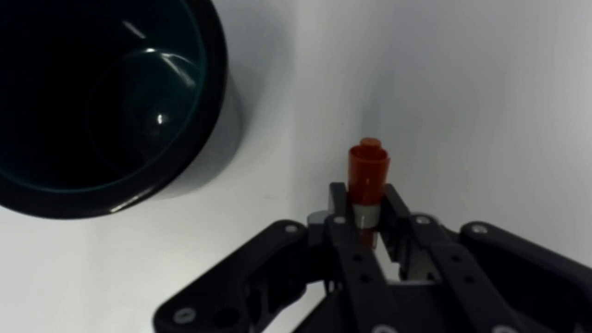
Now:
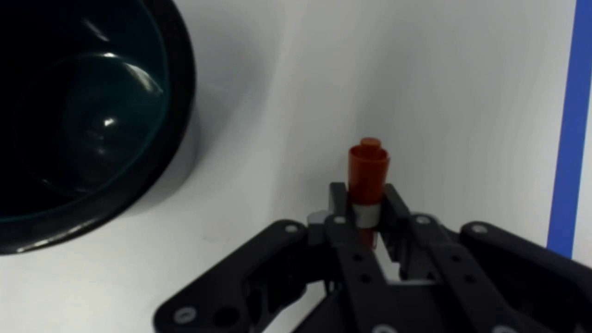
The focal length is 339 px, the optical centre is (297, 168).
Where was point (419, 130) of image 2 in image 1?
[453, 54]
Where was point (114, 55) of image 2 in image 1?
[155, 50]
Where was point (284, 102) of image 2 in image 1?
[313, 58]
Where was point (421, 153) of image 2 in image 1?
[459, 77]
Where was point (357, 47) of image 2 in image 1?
out of view
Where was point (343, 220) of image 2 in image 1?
on the gripper
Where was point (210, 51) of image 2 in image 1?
[235, 27]
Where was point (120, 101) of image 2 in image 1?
[169, 90]
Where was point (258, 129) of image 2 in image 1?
[293, 89]
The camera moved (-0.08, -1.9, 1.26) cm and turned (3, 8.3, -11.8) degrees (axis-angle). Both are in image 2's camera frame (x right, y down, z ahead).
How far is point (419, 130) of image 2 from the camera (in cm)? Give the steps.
Match in image 1: (453, 54)
Lens distortion: small
With the camera's turn undone = (453, 54) rotated by (-3, -8.3, 11.8) degrees = (412, 106)
Disparity in y = 106 − 130 = -24 px
Pixels from centre = 106 − 168 = -62 px
Depth = (focal length × move down − pixels from centre × move ahead) ÷ disparity = (339 × (-1.9) − (-62) × 1.26) ÷ (-24) = (-644.1 − (-78.12)) ÷ (-24) = -565.98 ÷ (-24) = 23.6 cm
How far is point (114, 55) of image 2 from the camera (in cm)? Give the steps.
Match in image 1: (155, 50)
Lens distortion: small
With the camera's turn undone = (155, 50) rotated by (-3, -8.3, 11.8) degrees = (125, 29)
Disparity in y = 29 − 55 = -26 px
Pixels from centre = 29 − 168 = -139 px
Depth = (focal length × move down − pixels from centre × move ahead) ÷ disparity = (339 × (-1.9) − (-139) × 1.26) ÷ (-26) = (-644.1 − (-175.14)) ÷ (-26) = -468.96 ÷ (-26) = 18.0 cm
